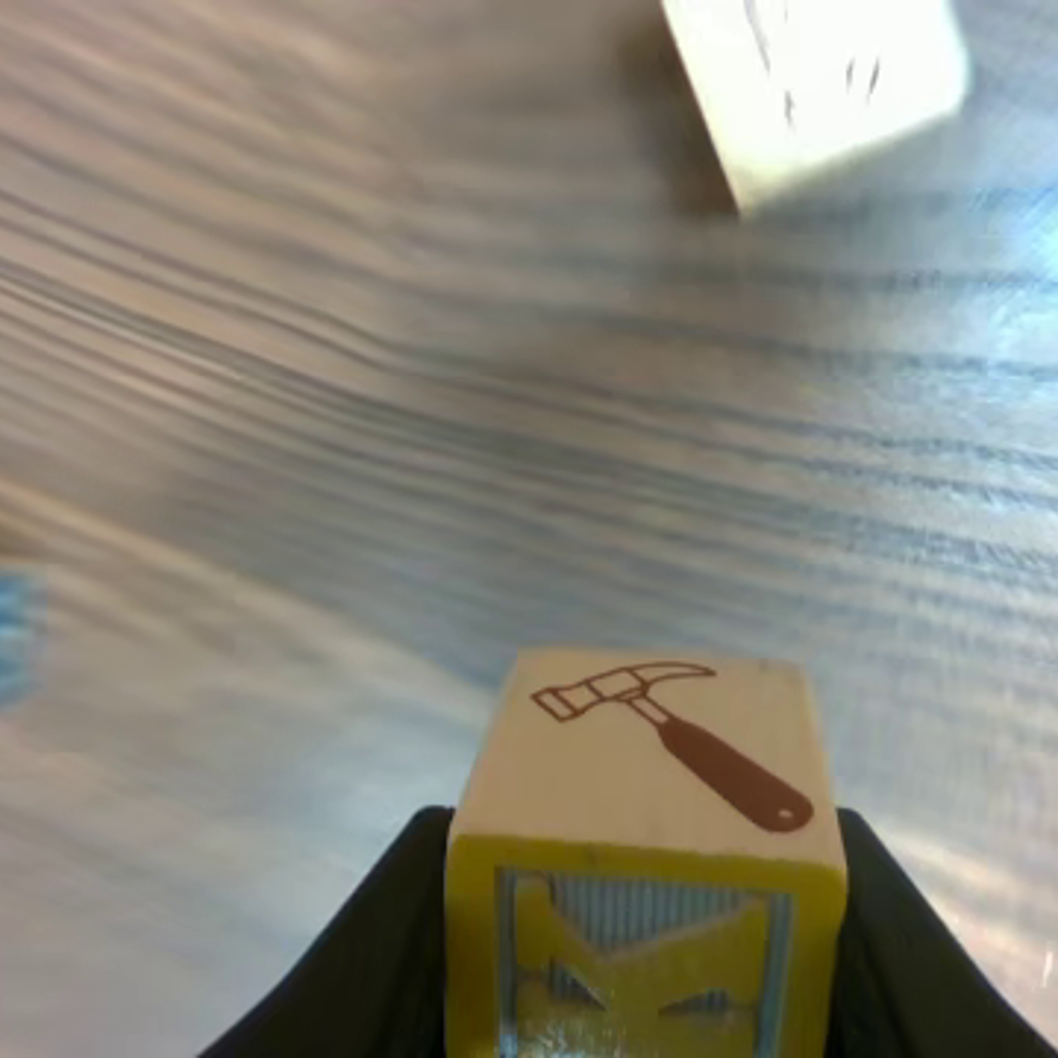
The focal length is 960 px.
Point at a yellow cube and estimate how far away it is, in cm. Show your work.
Position in the image: (648, 856)
Edge pixels: (451, 853), (841, 853)
Span in the image = 841 - 451 = 390 px
Actual span ≈ 3.0 cm
Depth = focal length * actual span / span in the image = 960 * 3.0 / 390 = 7.4 cm
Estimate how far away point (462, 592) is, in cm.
17.5
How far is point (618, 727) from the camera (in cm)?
8.7
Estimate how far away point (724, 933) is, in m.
0.073
